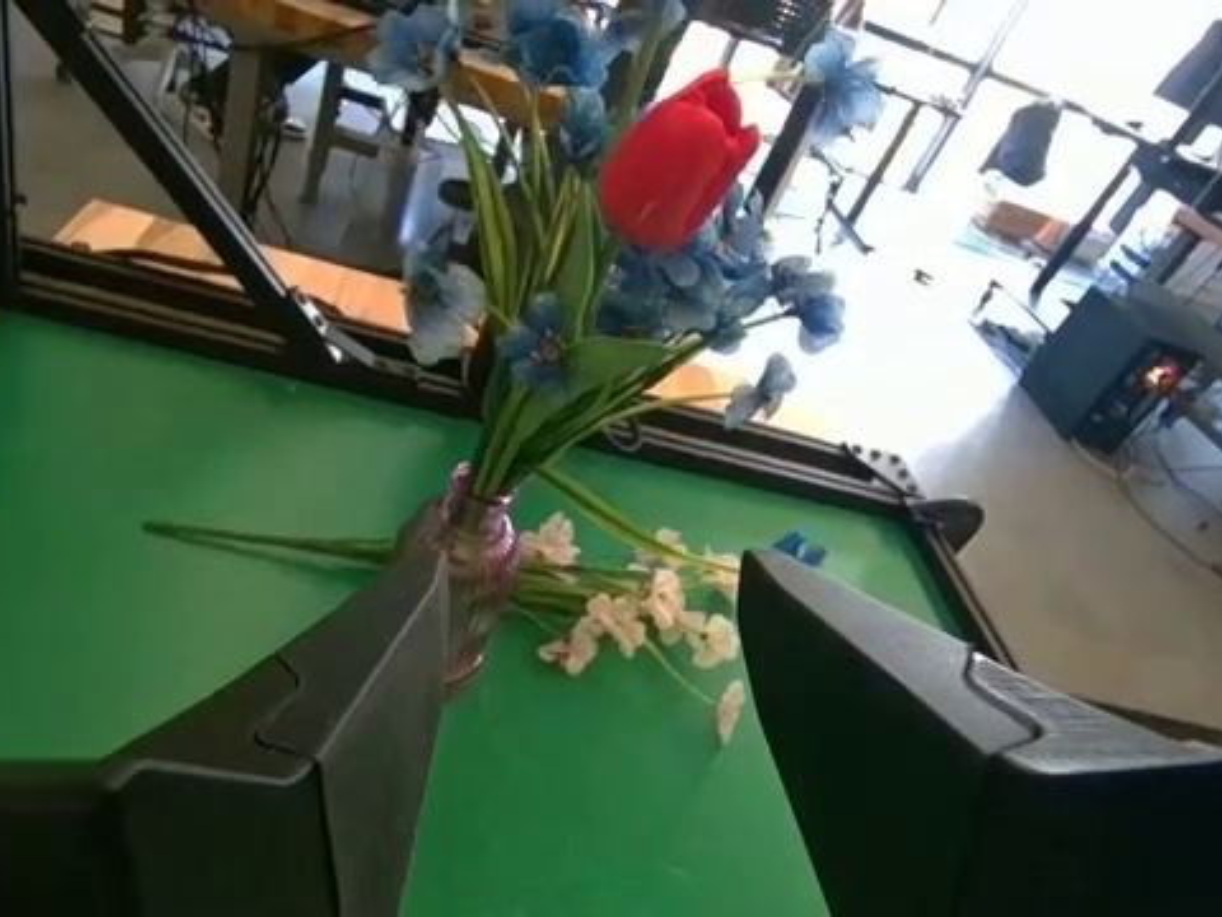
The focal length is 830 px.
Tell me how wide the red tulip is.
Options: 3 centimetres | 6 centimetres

3 centimetres

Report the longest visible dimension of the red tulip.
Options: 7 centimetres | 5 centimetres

5 centimetres

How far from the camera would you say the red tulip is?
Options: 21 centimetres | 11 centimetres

21 centimetres

